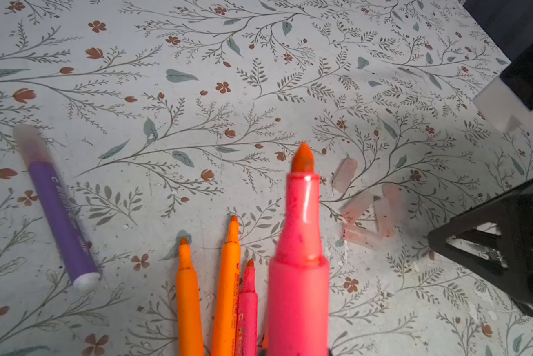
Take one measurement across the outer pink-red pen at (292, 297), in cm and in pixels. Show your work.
True span: about 1.3 cm
Edges: (268, 297), (327, 297)
Span in the image = 327 - 268 = 59 px
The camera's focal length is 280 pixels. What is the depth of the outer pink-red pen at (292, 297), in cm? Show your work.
Depth = focal length * true span / span in the image = 280 * 1.3 / 59 = 6.2 cm
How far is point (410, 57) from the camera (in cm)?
44.3
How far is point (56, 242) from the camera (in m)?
0.19
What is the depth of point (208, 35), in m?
0.33
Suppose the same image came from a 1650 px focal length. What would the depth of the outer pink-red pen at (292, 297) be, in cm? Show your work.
Depth = focal length * true span / span in the image = 1650 * 1.3 / 59 = 36.4 cm
